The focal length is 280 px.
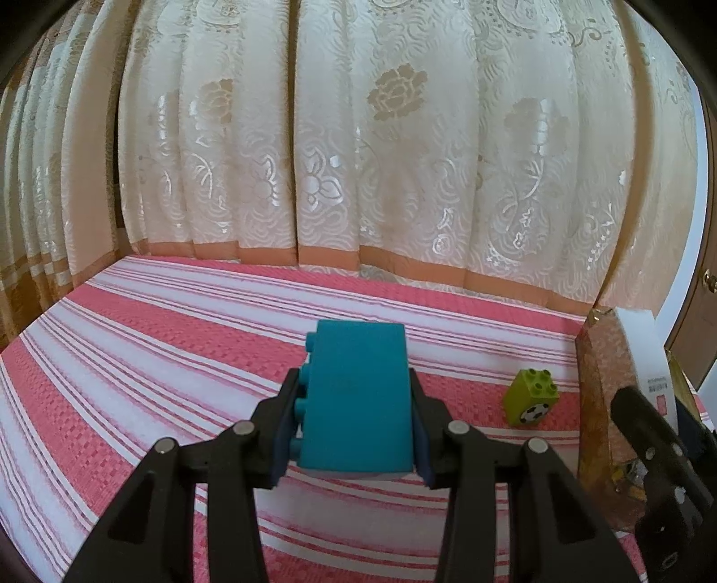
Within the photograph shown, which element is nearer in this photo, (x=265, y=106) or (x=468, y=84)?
(x=468, y=84)

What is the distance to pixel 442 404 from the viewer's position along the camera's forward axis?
9.0 cm

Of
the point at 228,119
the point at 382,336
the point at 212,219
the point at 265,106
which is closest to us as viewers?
the point at 382,336

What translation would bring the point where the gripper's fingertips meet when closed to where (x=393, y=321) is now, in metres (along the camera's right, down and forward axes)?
(0.048, -0.018, 0.172)

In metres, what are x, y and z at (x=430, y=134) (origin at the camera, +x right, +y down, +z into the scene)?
(0.095, -0.206, 0.271)

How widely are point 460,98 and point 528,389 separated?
31.2 centimetres

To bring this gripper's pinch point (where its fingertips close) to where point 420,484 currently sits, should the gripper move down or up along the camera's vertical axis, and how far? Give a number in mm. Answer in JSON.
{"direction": "down", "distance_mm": 77}

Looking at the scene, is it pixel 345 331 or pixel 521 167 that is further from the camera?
pixel 521 167

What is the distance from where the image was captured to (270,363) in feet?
0.75

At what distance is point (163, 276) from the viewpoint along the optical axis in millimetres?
355

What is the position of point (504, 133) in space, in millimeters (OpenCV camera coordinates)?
(197, -221, 258)

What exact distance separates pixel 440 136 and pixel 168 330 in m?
0.38

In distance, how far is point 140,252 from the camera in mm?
431

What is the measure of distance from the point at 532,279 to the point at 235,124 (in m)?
0.48

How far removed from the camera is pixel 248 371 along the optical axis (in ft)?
0.71

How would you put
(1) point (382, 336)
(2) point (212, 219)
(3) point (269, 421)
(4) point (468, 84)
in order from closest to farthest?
(3) point (269, 421) < (1) point (382, 336) < (4) point (468, 84) < (2) point (212, 219)

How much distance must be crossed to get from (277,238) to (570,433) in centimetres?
42.3

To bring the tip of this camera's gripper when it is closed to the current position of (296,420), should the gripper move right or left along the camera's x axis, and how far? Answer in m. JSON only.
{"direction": "left", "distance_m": 0.020}

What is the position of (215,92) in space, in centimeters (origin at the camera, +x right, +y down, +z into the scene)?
(-19.8, -31.3, 27.1)

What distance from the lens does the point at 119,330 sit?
23.5 cm

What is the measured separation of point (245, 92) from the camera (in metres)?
0.25

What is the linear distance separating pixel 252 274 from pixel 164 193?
22.2 cm

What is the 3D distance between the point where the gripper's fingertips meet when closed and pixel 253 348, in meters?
0.14

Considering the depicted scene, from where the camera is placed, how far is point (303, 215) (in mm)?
346

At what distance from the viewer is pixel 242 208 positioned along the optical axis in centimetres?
35.6

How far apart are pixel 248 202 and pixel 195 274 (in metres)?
0.13
